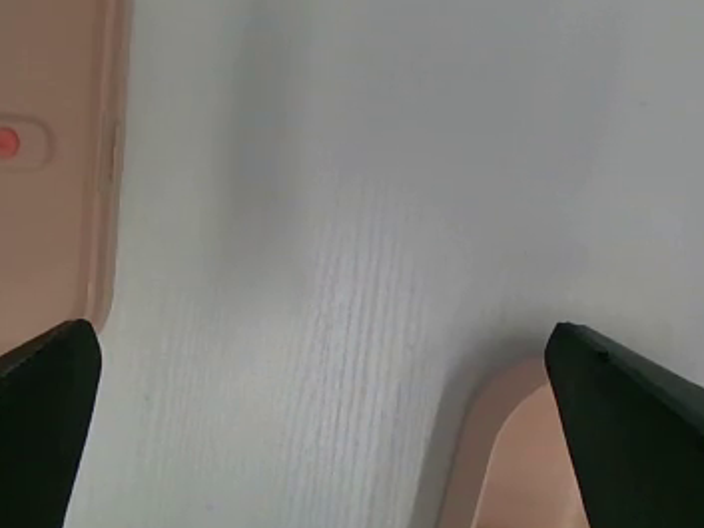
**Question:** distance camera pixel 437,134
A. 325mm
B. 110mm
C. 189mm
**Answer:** A

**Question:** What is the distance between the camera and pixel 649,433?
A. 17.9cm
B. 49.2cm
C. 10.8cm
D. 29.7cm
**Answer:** C

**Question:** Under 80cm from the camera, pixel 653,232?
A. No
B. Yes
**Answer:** B

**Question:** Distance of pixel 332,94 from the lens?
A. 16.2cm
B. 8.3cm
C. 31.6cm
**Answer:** C

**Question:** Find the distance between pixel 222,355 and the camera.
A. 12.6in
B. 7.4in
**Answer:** A

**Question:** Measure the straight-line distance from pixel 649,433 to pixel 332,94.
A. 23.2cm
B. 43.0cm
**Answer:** A

